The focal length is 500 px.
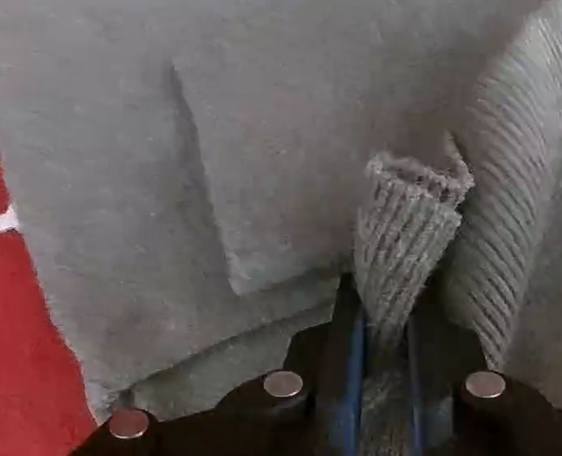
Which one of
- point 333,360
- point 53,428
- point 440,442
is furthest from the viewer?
point 53,428

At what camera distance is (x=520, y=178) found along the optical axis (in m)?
0.120

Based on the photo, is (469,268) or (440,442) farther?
(469,268)

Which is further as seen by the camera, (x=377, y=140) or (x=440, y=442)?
(x=377, y=140)

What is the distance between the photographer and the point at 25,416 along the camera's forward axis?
0.169m

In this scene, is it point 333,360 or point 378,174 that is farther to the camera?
point 378,174

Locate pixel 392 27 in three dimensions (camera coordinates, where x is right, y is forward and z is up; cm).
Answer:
(3.4, 14.6, 6.3)

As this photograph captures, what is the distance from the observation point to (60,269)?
5.77 inches

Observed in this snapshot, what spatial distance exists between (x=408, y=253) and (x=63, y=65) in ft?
0.422

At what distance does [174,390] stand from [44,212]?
0.068 meters

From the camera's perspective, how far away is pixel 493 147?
0.123 m

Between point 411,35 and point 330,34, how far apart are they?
2.5 cm

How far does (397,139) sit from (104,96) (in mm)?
95

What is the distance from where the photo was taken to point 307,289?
13.9cm

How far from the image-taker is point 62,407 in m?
0.165

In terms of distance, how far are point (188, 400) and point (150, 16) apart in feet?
0.403

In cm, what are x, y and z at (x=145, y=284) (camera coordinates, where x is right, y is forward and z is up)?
(-4.0, 14.4, -1.7)

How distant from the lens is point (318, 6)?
0.151 meters

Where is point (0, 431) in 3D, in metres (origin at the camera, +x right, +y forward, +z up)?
(-0.119, 0.172, -0.086)

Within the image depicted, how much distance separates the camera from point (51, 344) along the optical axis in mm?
167

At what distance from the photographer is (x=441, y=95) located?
13.6 cm

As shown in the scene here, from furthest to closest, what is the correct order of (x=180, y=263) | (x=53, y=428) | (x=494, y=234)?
(x=53, y=428)
(x=180, y=263)
(x=494, y=234)

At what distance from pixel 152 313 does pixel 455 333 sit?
0.280 ft
